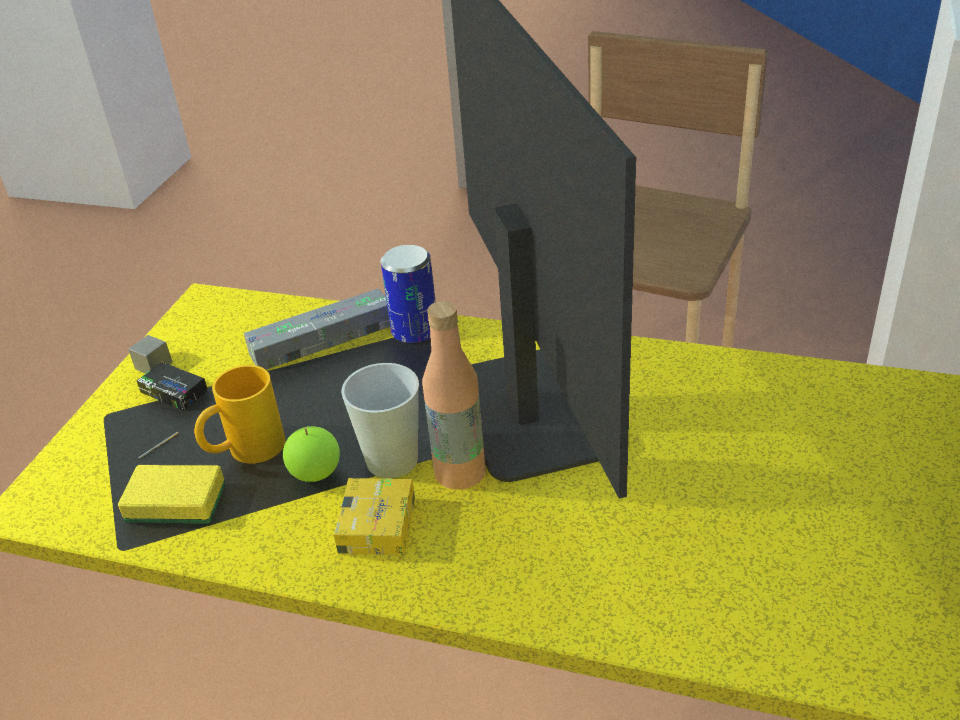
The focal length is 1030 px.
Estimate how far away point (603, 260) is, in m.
0.859
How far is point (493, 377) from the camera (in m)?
1.315
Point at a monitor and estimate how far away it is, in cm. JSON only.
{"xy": [547, 253], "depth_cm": 103.8}
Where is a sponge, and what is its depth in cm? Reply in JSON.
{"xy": [172, 494], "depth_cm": 115.7}
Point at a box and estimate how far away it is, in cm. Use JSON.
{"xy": [375, 516], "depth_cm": 110.8}
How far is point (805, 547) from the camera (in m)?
1.073
